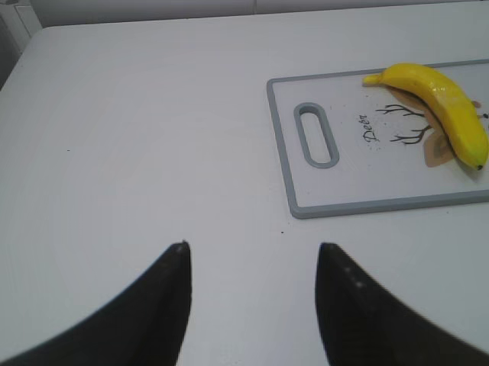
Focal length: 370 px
Query: Left of the end effector or right of it, where's the white cutting board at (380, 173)?
Result: right
Query: In the direction the fingers point, how far is the white cutting board ahead of the jaws, in inches? Digits only.
Result: 11
